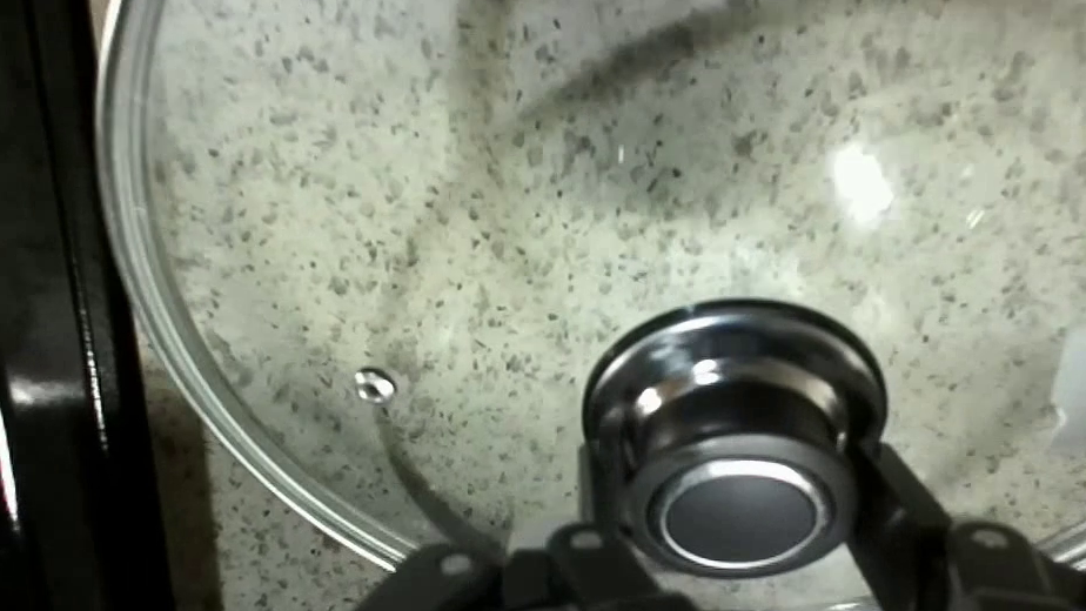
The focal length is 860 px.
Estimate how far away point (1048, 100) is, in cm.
24.0
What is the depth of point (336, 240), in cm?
26.5
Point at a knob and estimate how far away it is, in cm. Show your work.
Position in the image: (733, 428)
Endpoints: (692, 574), (761, 299)
Size in the image = sqrt((761 - 692)^2 + (574 - 299)^2) = 284 px
Physical size ≈ 5.4 cm
Depth = focal length * physical size / size in the image = 860 * 5.4 / 284 = 16.4 cm
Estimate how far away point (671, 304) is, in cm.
26.9
